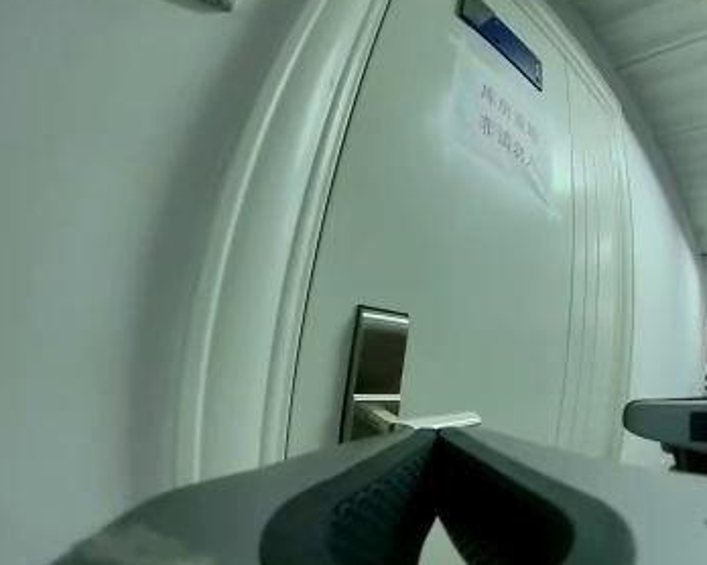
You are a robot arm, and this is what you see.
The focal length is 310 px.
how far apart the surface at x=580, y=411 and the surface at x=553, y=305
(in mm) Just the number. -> 299
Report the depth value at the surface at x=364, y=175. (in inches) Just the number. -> 14.1
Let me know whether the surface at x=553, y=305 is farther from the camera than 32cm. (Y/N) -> Y
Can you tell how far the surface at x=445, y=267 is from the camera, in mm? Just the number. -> 407
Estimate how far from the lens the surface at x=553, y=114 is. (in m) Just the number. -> 0.563
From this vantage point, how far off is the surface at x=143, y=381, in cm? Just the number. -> 25.3
